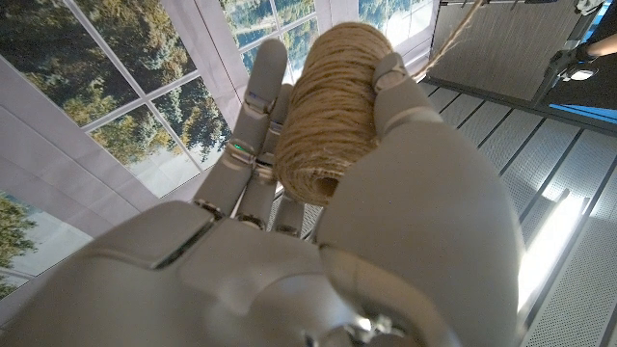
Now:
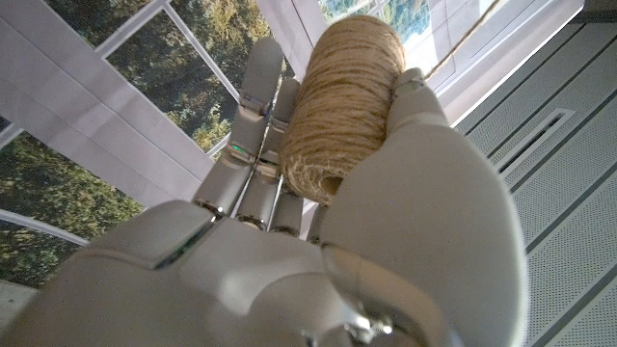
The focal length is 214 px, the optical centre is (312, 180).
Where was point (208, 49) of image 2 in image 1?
[93, 20]
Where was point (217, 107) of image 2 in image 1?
[100, 81]
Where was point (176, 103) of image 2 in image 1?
[42, 66]
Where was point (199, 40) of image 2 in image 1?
[80, 8]
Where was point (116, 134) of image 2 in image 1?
out of view
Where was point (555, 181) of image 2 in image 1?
hidden
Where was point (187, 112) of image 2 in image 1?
[57, 78]
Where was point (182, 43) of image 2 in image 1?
[57, 5]
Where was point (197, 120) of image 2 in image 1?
[71, 90]
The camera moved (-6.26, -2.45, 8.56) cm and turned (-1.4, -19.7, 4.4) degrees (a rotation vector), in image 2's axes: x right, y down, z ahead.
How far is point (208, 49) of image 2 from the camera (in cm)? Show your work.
Match in image 1: (93, 20)
Lens distortion: small, but non-square pixels can throw off triangulation
Estimated depth: about 35.7 cm
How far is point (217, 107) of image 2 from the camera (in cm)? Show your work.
Match in image 1: (100, 81)
Lens distortion: small, but non-square pixels can throw off triangulation
Estimated depth: about 40.4 cm
